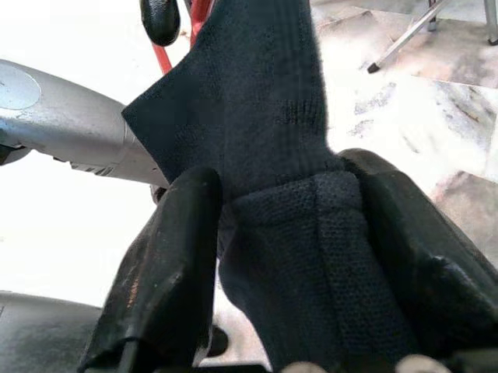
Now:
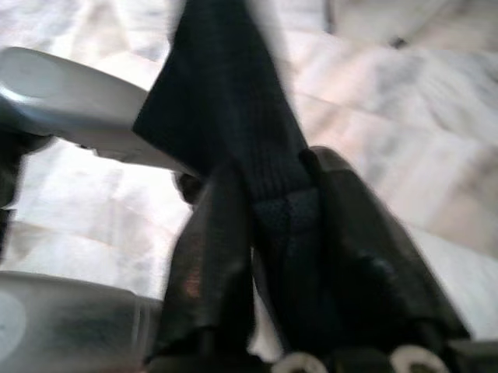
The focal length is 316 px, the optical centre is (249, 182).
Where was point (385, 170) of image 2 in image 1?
hidden
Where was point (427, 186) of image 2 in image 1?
hidden
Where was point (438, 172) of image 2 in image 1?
hidden
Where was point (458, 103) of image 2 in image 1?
[426, 128]
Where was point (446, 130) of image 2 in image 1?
[415, 153]
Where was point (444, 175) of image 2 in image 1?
hidden
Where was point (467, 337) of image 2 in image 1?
on the gripper
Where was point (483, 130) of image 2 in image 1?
[449, 155]
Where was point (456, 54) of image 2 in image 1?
[425, 81]
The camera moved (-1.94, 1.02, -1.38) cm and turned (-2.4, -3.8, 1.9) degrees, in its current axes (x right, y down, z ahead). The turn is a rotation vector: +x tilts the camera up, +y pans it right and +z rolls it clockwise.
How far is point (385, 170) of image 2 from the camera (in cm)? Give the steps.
Same point in image 1: hidden, so can't triangulate
Depth ~ 89.6 cm
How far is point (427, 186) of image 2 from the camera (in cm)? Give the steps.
Same point in image 1: hidden, so can't triangulate
Depth ~ 86.8 cm
